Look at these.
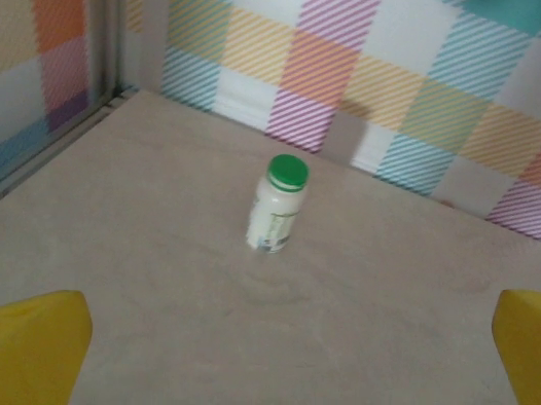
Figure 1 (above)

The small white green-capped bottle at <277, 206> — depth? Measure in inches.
15.4
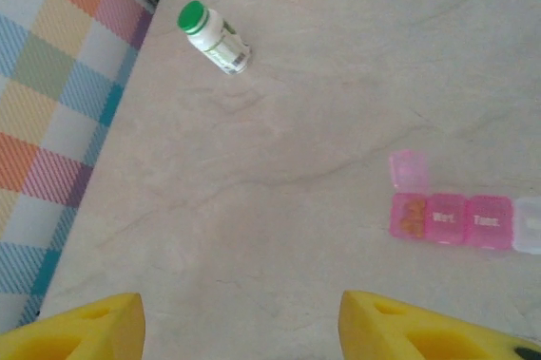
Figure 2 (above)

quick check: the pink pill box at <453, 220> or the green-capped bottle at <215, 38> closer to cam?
pink pill box
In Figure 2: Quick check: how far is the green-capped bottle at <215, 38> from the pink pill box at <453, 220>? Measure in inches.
13.0
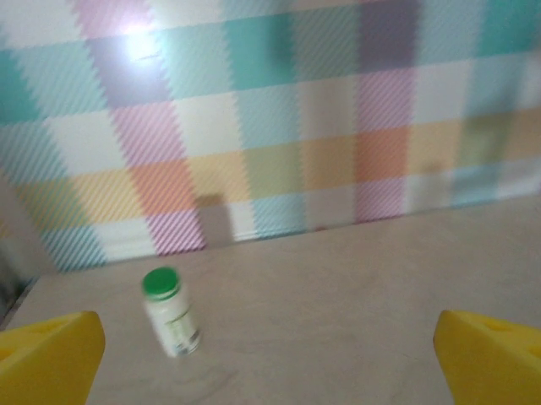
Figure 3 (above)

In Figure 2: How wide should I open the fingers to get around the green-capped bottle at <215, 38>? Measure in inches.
1.9
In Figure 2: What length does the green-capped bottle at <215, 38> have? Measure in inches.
4.4
